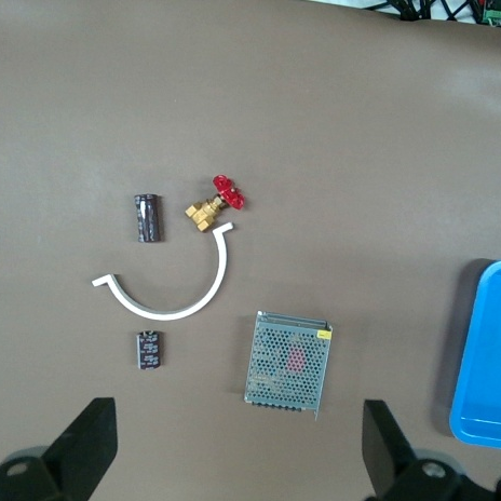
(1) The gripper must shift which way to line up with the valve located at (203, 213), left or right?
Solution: Left, judging by the image.
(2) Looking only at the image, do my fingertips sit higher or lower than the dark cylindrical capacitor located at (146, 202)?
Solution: In the image, the fingertips appear lower than the dark cylindrical capacitor located at (146, 202).
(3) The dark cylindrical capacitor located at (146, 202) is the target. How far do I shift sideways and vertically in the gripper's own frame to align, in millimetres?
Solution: It's 144 millimetres left and 108 millimetres up.
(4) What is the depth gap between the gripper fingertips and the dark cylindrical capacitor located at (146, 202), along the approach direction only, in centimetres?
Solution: Still 38.4 centimetres.
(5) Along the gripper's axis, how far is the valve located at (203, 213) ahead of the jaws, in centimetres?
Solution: That'd be 38.8 centimetres.
